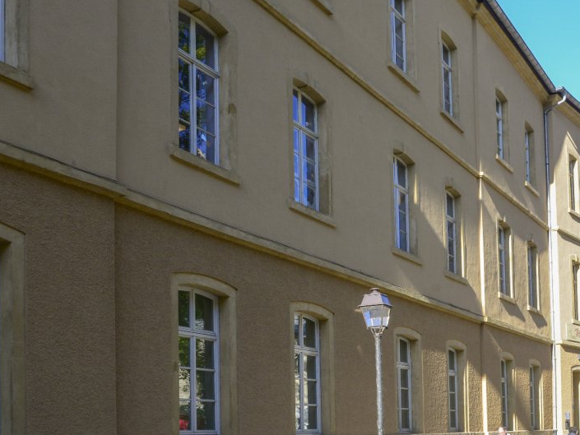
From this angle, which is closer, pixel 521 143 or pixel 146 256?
pixel 146 256

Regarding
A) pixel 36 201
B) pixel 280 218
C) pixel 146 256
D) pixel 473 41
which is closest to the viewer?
pixel 36 201

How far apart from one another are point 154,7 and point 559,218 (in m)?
24.7

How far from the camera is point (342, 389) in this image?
18787mm

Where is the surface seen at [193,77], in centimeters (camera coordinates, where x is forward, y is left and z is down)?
(1508, 126, -183)

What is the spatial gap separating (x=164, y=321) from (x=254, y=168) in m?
3.45

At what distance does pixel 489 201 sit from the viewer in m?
29.1

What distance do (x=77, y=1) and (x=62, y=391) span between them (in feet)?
13.3

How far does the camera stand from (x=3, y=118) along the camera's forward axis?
10827 millimetres

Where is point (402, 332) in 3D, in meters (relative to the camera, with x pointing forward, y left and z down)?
(21.93, -2.10, 2.15)

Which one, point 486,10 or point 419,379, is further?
point 486,10

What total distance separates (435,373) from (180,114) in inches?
425

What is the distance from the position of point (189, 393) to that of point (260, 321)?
206cm

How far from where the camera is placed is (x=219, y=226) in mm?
14804

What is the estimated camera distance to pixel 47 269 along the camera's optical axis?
1127 centimetres

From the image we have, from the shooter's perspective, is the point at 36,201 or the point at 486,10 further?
the point at 486,10

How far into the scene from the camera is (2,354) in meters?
10.7

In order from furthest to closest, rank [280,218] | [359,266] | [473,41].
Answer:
[473,41]
[359,266]
[280,218]

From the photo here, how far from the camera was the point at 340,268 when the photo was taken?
1891 centimetres

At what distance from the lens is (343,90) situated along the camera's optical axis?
20.1 m

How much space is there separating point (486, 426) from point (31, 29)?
18.2 metres

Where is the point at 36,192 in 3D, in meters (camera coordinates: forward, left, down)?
(11.23, 2.47, -0.24)

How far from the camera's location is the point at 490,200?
2918cm
